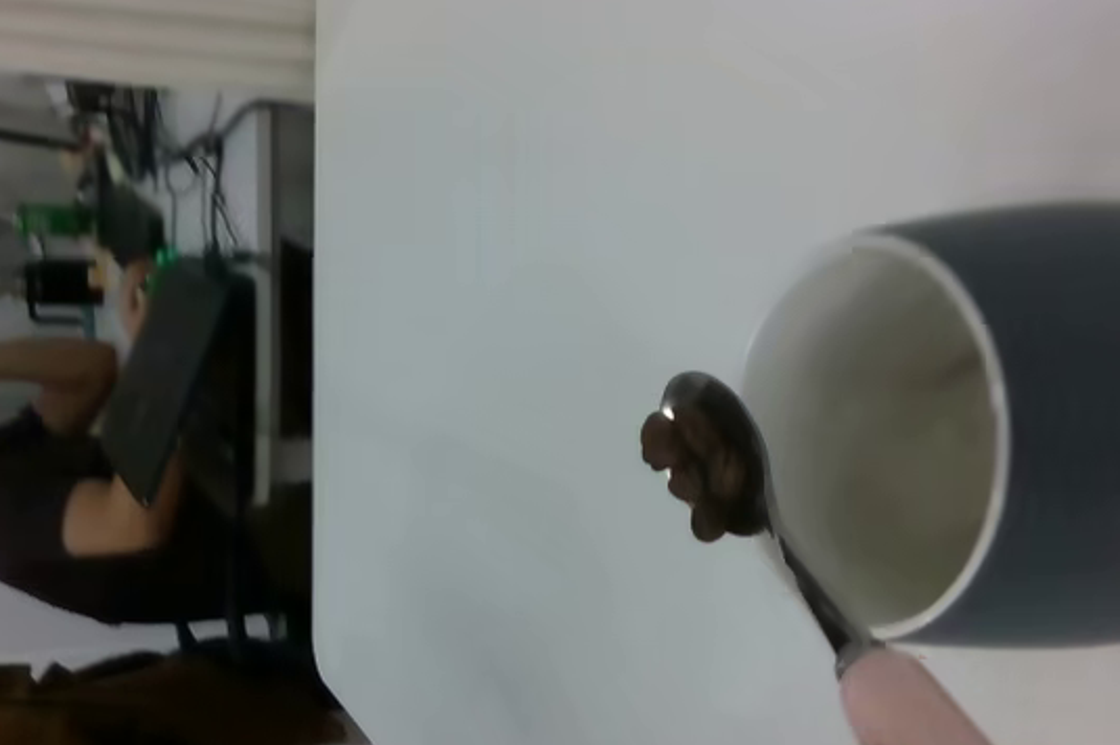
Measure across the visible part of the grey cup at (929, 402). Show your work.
Actual size ≈ 8.0 cm
Endpoints: (929, 218), (929, 645)
Apparent size = 645 - 218 = 427 px
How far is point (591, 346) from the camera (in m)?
0.513
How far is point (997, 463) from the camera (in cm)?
21.2
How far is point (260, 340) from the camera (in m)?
1.247
